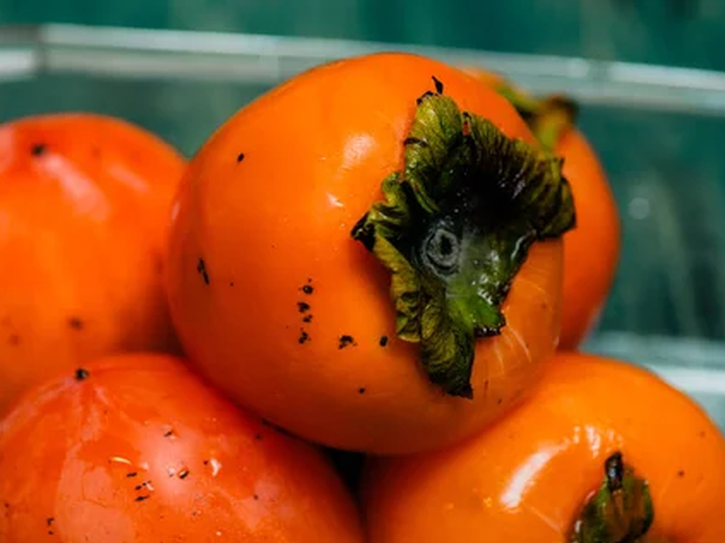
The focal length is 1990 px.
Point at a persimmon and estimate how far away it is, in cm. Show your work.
Pixel: (372, 256)
Opposite edges: (173, 314), (568, 194)
Apparent size = √((568 - 173)² + (314 - 194)²) = 413 px
Real size ≈ 6.8 cm
Distance from the camera = focal length · real size / apparent size = 1990 · 6.8 / 413 = 32.8 cm
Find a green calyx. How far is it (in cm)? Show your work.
Pixel: (461, 230)
Opposite edges: (434, 381), (479, 117)
Apparent size = √((479 - 434)² + (381 - 117)²) = 268 px
Real size ≈ 4.4 cm
Distance from the camera = focal length · real size / apparent size = 1990 · 4.4 / 268 = 32.7 cm
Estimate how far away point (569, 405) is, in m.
0.35
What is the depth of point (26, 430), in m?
0.34
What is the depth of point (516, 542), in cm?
34.0
